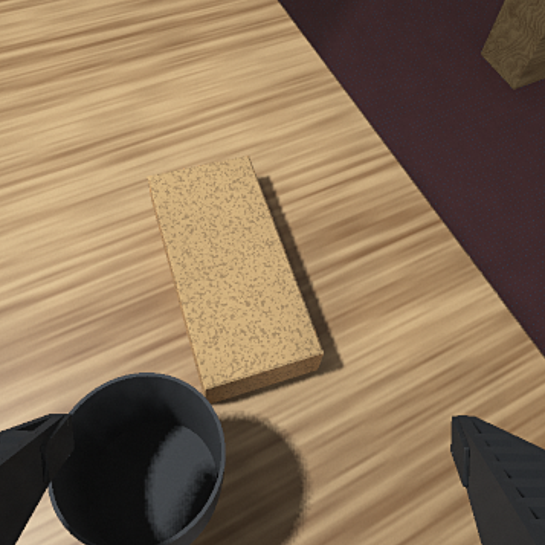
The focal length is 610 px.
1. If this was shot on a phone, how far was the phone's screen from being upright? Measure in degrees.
62 degrees
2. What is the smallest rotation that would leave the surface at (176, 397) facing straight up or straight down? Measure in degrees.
89 degrees
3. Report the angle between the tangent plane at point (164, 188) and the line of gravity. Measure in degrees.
90 degrees
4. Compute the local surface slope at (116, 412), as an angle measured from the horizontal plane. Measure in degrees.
88 degrees
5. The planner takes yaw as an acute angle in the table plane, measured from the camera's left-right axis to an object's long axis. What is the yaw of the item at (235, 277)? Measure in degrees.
72 degrees
